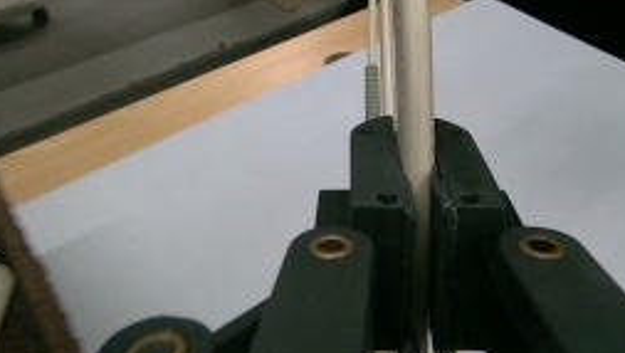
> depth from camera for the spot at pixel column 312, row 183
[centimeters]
47.5 centimeters
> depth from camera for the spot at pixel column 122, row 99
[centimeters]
152.4 centimeters
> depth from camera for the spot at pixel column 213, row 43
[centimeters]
172.7 centimeters
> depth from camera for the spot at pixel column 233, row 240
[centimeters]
43.5 centimeters
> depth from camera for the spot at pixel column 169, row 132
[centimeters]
55.1 centimeters
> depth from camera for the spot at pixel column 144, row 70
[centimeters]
162.7 centimeters
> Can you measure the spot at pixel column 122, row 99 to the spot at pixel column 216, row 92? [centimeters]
102.9 centimeters
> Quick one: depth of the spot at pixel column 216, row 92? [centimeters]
59.5 centimeters
